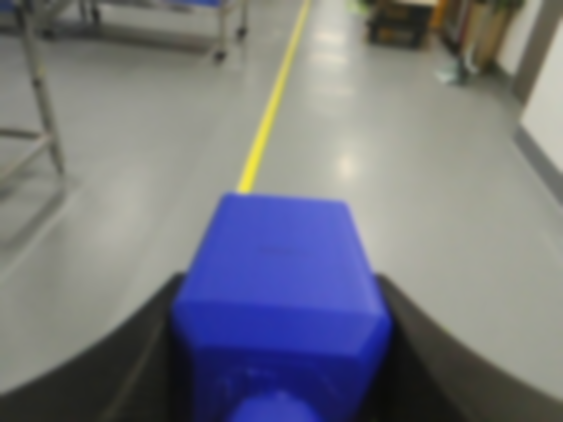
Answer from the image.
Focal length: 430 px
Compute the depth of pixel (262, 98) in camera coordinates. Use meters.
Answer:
2.86 m
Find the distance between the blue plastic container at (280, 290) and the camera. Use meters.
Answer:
0.10 m
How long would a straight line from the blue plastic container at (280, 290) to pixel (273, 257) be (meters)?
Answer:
0.02 m
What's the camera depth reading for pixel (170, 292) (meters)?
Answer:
0.11 m
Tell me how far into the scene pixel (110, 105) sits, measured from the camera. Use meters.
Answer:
2.60 m
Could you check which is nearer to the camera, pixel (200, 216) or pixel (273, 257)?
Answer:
pixel (273, 257)
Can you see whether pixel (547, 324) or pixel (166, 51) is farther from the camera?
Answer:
pixel (166, 51)
